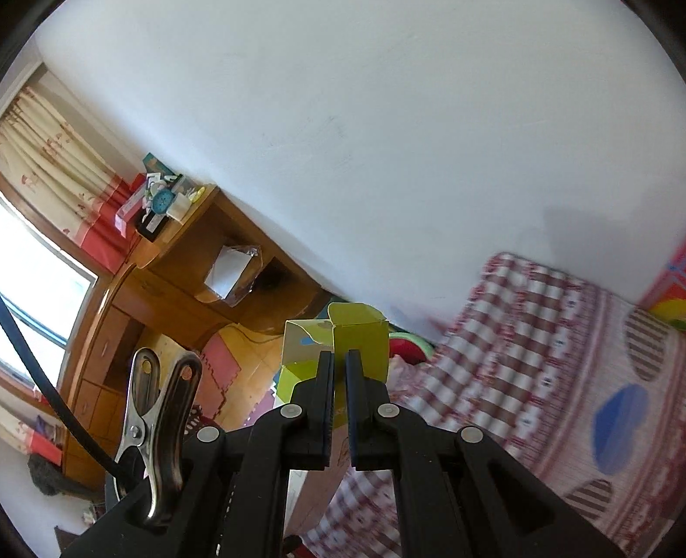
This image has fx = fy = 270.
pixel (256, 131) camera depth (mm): 347
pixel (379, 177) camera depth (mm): 293
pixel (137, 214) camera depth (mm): 949
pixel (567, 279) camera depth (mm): 204
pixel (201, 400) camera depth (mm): 1462
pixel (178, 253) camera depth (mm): 1081
